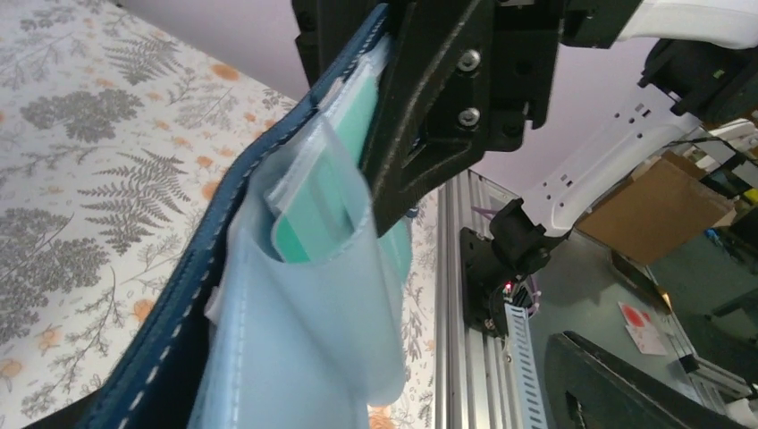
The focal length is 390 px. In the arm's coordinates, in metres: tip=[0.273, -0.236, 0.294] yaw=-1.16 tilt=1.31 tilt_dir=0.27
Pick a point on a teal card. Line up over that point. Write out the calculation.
Teal card: at (307, 215)
Spot straight below the gripper: below the picture
Gap right in the picture ≈ -0.031 m
Gap up in the picture ≈ 0.010 m
Picture right, in the arm's axes = (cos(yaw), sin(yaw)) = (cos(-1.16), sin(-1.16)) = (0.399, -0.917)
Picture up, in the arm's axes = (-sin(yaw), cos(yaw)) = (0.917, 0.399)
Move = gap right × picture right + gap up × picture up = -0.031 × (0.399, -0.917) + 0.010 × (0.917, 0.399) = (-0.003, 0.032) m
Target = tip + move = (0.273, -0.236) + (-0.003, 0.032) = (0.270, -0.204) m
Distance to move = √((-0.003)² + 0.032²) = 0.032 m
Lined up before moving (within 0.02 m)? 0.032 ≥ 0.02, so no
